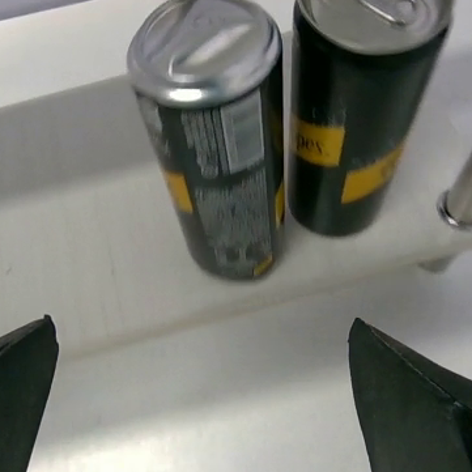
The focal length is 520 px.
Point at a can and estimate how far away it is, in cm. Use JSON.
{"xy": [371, 20], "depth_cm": 18.0}
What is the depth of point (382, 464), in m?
0.12
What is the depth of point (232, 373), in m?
0.34
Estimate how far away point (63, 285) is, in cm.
30.9
